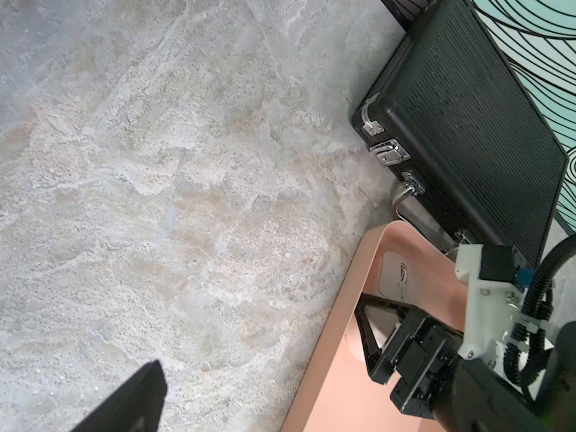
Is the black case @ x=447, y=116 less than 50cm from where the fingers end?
yes
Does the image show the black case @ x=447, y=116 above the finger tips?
yes
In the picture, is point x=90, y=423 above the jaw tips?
no
